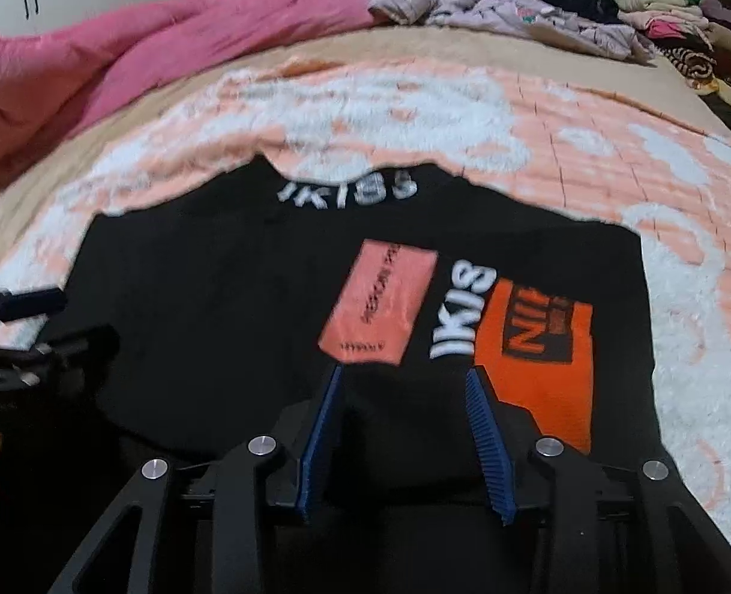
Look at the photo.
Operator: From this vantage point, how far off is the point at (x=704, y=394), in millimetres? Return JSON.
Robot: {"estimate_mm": 130}
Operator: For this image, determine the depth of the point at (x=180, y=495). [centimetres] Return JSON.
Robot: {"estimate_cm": 6.7}
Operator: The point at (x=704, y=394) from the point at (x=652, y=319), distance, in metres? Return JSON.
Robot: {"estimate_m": 0.057}
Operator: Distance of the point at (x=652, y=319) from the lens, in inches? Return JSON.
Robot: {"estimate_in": 6.6}
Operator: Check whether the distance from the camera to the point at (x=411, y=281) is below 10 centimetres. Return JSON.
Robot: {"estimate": false}
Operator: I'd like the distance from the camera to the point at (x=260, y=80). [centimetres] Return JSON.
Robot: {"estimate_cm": 44.8}
